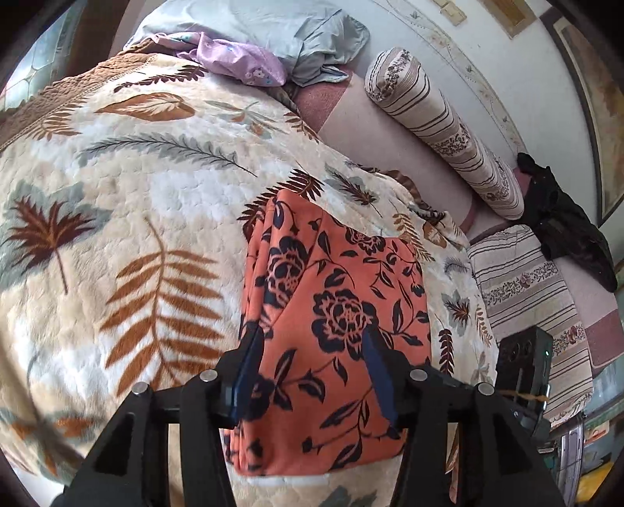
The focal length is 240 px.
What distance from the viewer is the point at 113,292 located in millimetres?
135

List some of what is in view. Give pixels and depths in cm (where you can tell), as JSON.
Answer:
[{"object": "grey pillow", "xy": [272, 27]}, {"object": "striped bolster", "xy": [440, 124], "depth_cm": 46.6}, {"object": "orange floral garment", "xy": [335, 332], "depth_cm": 20.2}, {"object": "lilac cloth", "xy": [233, 62]}]

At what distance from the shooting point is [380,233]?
44.0 centimetres

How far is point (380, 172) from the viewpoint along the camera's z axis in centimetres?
63.0

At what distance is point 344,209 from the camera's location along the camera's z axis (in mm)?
403

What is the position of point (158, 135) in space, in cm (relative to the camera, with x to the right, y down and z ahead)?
(-21.0, -18.4, 24.3)

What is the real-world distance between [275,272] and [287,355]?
0.068m

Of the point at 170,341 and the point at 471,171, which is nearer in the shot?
the point at 170,341

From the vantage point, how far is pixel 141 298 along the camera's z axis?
149 millimetres

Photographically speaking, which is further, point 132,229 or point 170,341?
point 132,229

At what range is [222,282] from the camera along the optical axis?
0.675 feet

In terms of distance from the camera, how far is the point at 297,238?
0.225 meters

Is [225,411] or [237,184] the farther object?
[237,184]

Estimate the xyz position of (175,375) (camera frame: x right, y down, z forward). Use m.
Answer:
(-0.095, 0.075, 0.137)

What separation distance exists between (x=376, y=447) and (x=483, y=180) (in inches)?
30.34

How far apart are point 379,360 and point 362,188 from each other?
0.486 meters

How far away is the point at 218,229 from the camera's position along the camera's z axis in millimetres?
233

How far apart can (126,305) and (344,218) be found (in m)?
0.337
